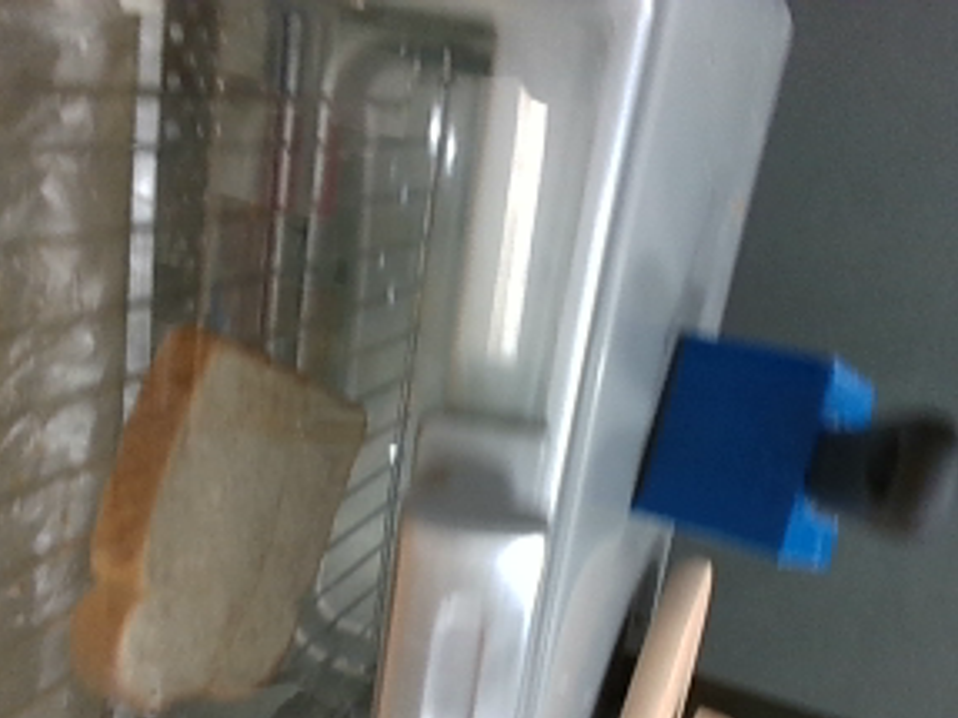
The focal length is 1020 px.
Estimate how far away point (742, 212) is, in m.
0.322
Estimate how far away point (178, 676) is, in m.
0.265
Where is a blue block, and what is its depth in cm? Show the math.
Location: (742, 412)
Opposite edges: (729, 539), (782, 353)
Apparent size = √((782 - 729)² + (539 - 353)²) = 193 px
Actual size ≈ 4.7 cm
Distance from the camera = focal length · actual size / apparent size = 1020 · 4.7 / 193 = 24.8 cm
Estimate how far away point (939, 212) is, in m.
0.460
